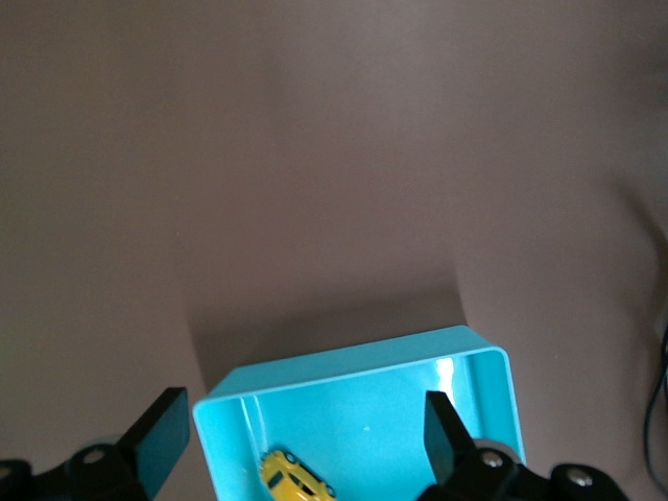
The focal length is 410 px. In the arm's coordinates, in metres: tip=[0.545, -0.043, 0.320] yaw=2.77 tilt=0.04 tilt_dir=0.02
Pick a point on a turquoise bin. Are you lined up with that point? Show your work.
Turquoise bin: at (344, 407)
Where the gripper would land: (334, 266)
Gap right in the picture ≈ 0.012 m
Gap up in the picture ≈ -0.182 m
Picture right, in the arm's axes = (cos(yaw), sin(yaw)) = (cos(2.77), sin(2.77)) = (-0.932, 0.363)
Picture up, in the arm's axes = (-sin(yaw), cos(yaw)) = (-0.363, -0.932)
Move = gap right × picture right + gap up × picture up = 0.012 × (-0.932, 0.363) + (-0.182) × (-0.363, -0.932) = (0.055, 0.174) m
Goal = tip + move = (0.545, -0.043) + (0.055, 0.174) = (0.600, 0.131) m
Distance to move = √(0.055² + 0.174²) = 0.182 m
Lined up (within 0.02 m)? 0.182 ≥ 0.02, so no
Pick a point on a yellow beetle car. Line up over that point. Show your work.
Yellow beetle car: at (288, 479)
Where the gripper would land: (334, 266)
Gap right in the picture ≈ -0.058 m
Gap up in the picture ≈ -0.261 m
Picture right, in the arm's axes = (cos(yaw), sin(yaw)) = (cos(2.77), sin(2.77)) = (-0.932, 0.363)
Picture up, in the arm's axes = (-sin(yaw), cos(yaw)) = (-0.363, -0.932)
Move = gap right × picture right + gap up × picture up = -0.058 × (-0.932, 0.363) + (-0.261) × (-0.363, -0.932) = (0.149, 0.222) m
Goal = tip + move = (0.545, -0.043) + (0.149, 0.222) = (0.694, 0.179) m
Distance to move = √(0.149² + 0.222²) = 0.267 m
Lined up to begin with (within 0.02 m)? 0.267 ≥ 0.02, so no
